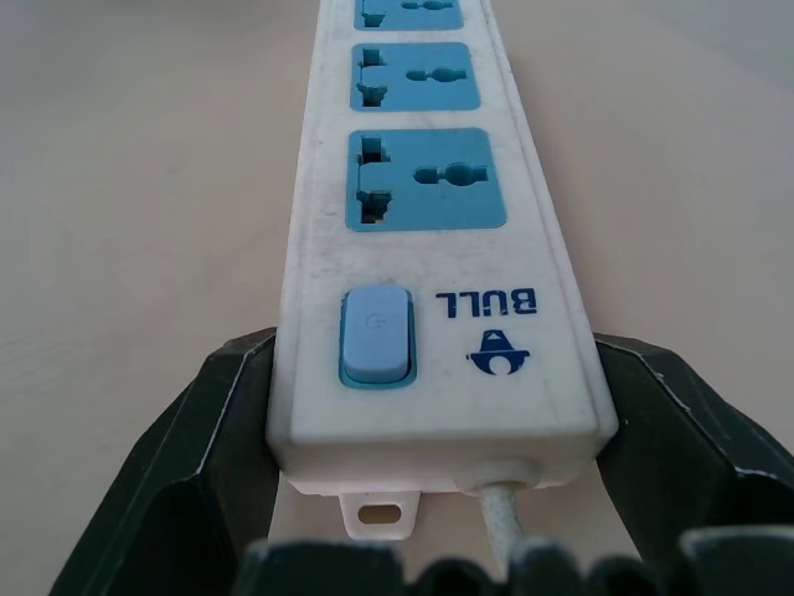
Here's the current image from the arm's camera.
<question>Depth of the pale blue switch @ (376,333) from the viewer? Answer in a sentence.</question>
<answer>The camera sees the pale blue switch @ (376,333) at a depth of 80 mm.</answer>
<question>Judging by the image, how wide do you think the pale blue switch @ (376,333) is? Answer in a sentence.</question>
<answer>The pale blue switch @ (376,333) has a width of 12 mm.</answer>
